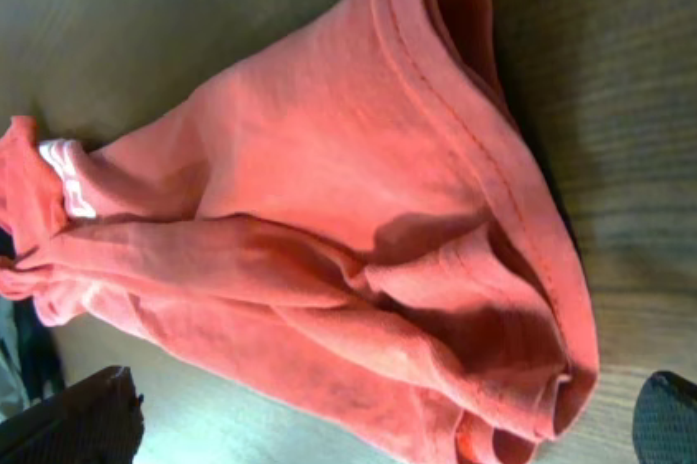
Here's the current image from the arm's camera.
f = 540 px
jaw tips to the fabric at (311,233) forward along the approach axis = 9.5 cm
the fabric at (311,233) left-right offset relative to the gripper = 2.8 cm to the left
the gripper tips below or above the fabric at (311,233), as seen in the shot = below
